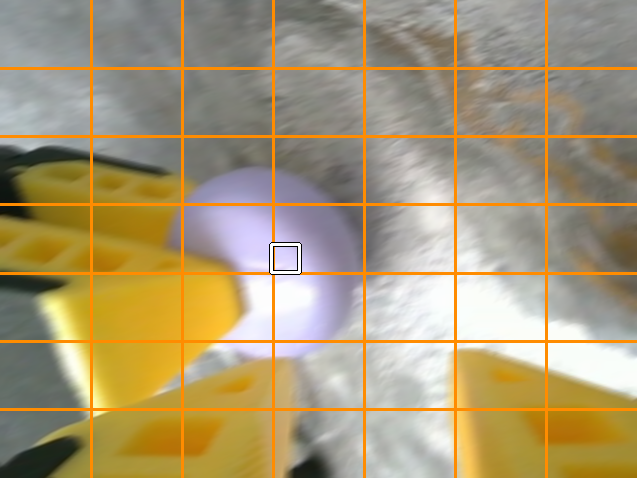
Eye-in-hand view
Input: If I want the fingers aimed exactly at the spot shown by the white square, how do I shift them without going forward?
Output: Left by 18 mm, up by 6 mm
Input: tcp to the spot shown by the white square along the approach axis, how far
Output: Approx. 28 mm
